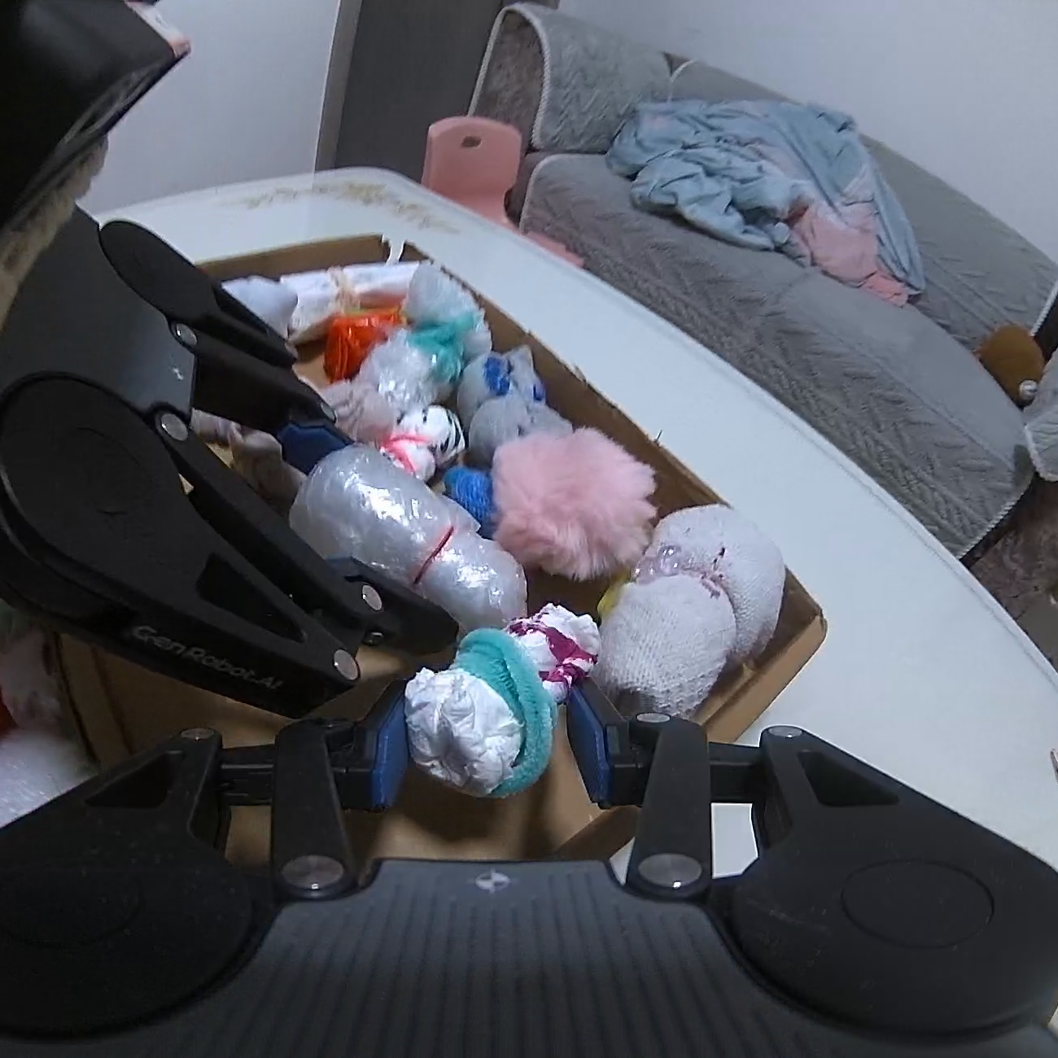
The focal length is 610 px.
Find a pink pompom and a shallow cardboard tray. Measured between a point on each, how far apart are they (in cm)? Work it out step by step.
Pink pompom: pixel (577, 512), depth ≈ 19.6 cm
Shallow cardboard tray: pixel (129, 706), depth ≈ 16.4 cm
Gap across the image ≈ 15.4 cm
Depth gap = 19.6 - 16.4 = 3.2 cm
Straight-line distance = √(gap across the image² + depth gap²) = √(15.4² + 3.2²) = 15.7 cm
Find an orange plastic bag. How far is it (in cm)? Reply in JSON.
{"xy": [351, 336], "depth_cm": 26.8}
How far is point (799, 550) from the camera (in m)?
0.29
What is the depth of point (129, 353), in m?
0.10
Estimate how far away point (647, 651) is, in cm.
16.5
